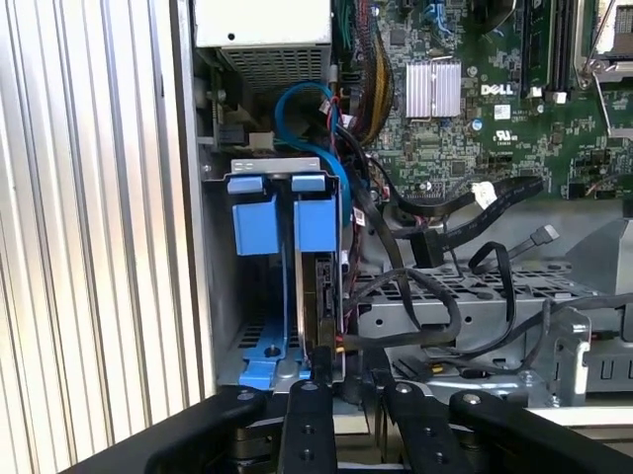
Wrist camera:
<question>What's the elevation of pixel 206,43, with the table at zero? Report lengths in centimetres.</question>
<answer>about 16.2 centimetres</answer>
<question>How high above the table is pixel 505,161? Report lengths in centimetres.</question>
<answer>about 1.8 centimetres</answer>
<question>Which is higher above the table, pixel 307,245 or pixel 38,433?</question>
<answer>pixel 307,245</answer>
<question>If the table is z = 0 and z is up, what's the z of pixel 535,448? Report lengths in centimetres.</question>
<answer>about 26.7 centimetres</answer>
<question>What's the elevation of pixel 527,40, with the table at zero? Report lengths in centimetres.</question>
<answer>about 2.0 centimetres</answer>
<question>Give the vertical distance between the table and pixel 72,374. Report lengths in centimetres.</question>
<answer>about 0.0 centimetres</answer>
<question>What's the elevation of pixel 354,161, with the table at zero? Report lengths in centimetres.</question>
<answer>about 8.6 centimetres</answer>
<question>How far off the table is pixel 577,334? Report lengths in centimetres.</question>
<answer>about 14.9 centimetres</answer>
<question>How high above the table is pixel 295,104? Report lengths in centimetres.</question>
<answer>about 7.6 centimetres</answer>
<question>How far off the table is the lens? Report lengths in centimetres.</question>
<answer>about 34.9 centimetres</answer>
